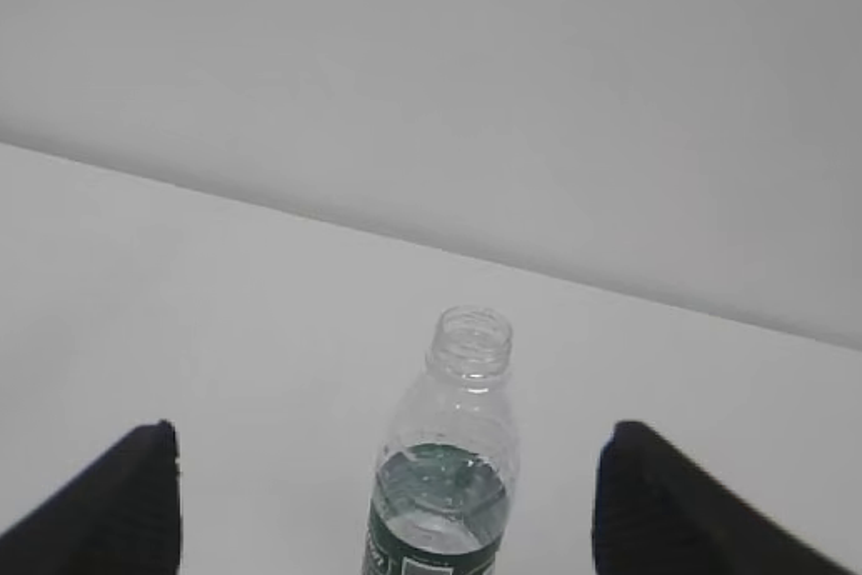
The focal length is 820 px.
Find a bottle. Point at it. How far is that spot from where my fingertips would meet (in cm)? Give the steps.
Where the fingertips would meet: at (384, 454), depth ≈ 12.1 cm
Bottle: at (446, 474), depth ≈ 32.1 cm
Ahead = object depth - fingertip depth = 32.1 - 12.1 = 20.0 cm
Right of the fingertips ≈ 2.2 cm
Down from the fingertips ≈ 5.0 cm
Total distance = √(ahead² + right² + down²) = √(20.0² + 2.2² + 5.0²) = 20.7 cm
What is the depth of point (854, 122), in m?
0.544
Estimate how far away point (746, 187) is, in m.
0.591
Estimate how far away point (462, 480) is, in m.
0.322
